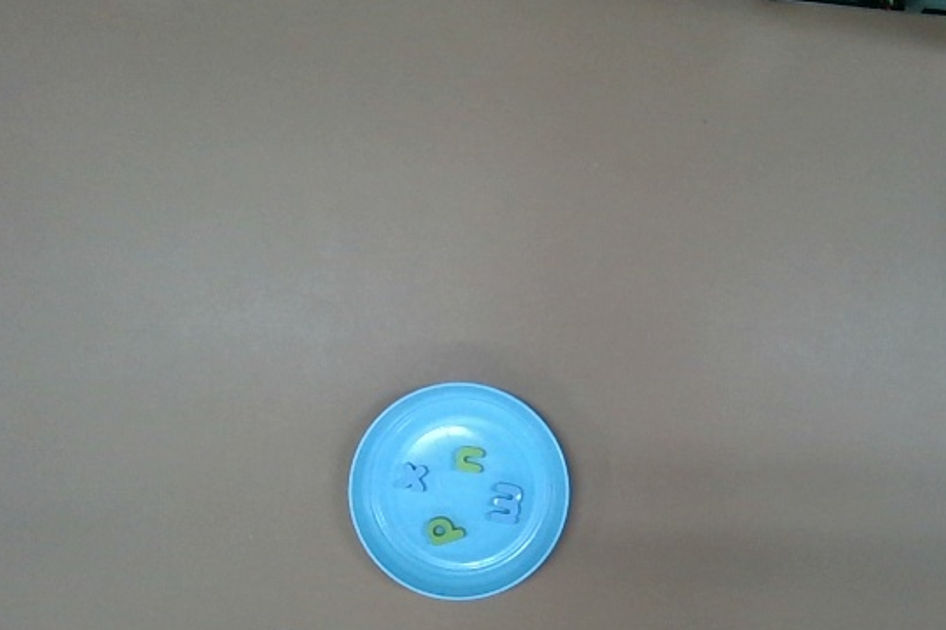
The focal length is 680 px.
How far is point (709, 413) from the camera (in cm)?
65.1
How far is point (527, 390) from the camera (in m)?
0.642
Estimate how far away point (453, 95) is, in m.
0.625
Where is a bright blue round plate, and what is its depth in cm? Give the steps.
Position in the image: (458, 483)
Endpoints: (354, 526), (563, 456)
Span in pixels = √((563 − 354)² + (526 − 456)²) = 220 px
Real span ≈ 20.0 cm
Depth = focal length × real span ÷ span in pixels = 680 × 20.0 ÷ 220 = 61.8 cm
